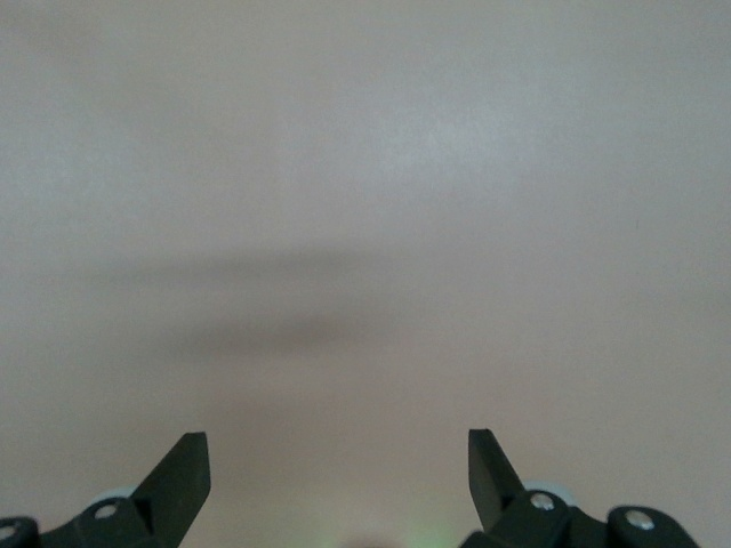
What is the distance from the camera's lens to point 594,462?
2.112 feet

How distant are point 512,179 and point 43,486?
0.80 metres

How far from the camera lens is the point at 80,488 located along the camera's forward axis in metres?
0.65

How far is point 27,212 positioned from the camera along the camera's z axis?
596mm

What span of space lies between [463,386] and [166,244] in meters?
0.46

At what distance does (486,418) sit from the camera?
24.88 inches

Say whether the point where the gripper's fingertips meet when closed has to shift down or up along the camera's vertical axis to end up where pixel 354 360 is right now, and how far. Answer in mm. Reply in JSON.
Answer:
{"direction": "down", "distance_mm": 58}

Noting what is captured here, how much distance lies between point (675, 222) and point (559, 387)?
27.1 centimetres

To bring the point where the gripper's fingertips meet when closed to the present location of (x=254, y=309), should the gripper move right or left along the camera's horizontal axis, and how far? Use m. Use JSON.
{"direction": "left", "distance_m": 0.147}

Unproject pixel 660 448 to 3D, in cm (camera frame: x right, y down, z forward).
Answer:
(42.6, 25.1, 63.8)

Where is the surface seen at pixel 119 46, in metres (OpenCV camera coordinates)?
(-0.315, -0.291, 0.553)

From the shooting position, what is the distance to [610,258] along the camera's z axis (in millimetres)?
591

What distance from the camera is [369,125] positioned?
56.7cm

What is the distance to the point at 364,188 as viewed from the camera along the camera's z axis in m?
0.58

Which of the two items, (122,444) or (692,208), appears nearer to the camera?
(692,208)

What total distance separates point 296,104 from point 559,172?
1.151 feet

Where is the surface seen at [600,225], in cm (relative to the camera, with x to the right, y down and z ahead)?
(30.7, -6.7, 58.3)

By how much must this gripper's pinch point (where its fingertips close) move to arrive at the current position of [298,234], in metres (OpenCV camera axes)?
(-0.083, -0.115, 0.430)

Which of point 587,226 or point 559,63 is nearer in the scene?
point 559,63

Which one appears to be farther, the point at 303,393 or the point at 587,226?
the point at 303,393

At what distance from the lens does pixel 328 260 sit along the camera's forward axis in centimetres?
59.9

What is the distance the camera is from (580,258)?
0.59 metres

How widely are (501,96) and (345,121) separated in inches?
7.89

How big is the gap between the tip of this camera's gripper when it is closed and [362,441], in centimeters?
50.7

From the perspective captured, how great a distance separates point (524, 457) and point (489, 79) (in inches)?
20.74
